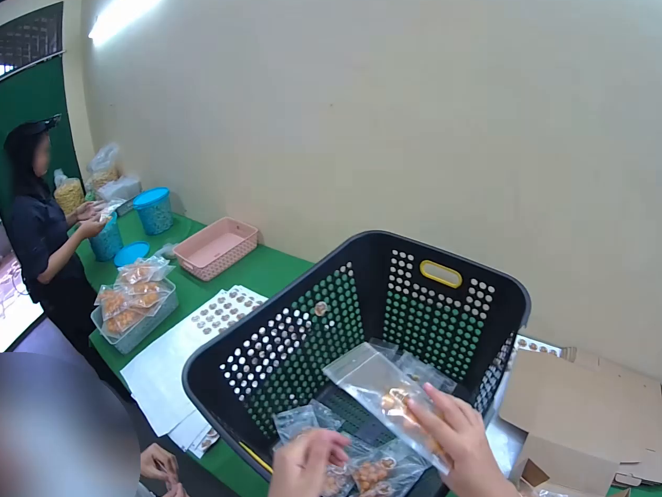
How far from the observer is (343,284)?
77.6 centimetres

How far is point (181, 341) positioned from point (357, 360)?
2.693ft

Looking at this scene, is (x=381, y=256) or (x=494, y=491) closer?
(x=494, y=491)

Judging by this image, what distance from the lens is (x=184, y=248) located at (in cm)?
130.8

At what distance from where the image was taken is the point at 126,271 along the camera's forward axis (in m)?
1.06

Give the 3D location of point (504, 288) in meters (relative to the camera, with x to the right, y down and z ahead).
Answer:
(0.354, 0.079, 0.589)

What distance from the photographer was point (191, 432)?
26.51 inches

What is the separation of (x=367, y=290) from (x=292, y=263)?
542mm

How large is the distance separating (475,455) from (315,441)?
161mm

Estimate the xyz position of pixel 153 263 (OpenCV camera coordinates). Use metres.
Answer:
(-0.682, 0.046, 1.098)

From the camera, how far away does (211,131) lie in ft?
5.44

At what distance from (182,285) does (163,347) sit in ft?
1.05

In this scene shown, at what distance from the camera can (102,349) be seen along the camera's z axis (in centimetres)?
90.7

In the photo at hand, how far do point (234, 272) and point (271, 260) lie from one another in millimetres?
161

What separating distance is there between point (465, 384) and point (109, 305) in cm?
119.1

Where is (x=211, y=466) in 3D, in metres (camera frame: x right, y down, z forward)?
(-0.317, 0.524, 0.628)

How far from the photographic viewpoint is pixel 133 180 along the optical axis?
1888 mm

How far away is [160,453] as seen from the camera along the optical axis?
17.52 inches

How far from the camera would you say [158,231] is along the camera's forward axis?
1589 mm
